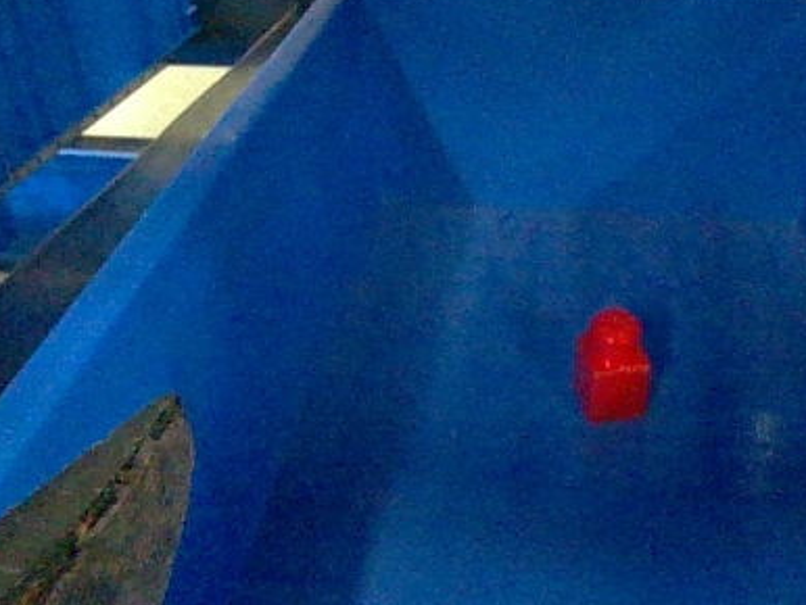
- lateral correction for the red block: Right
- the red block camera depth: 429 millimetres
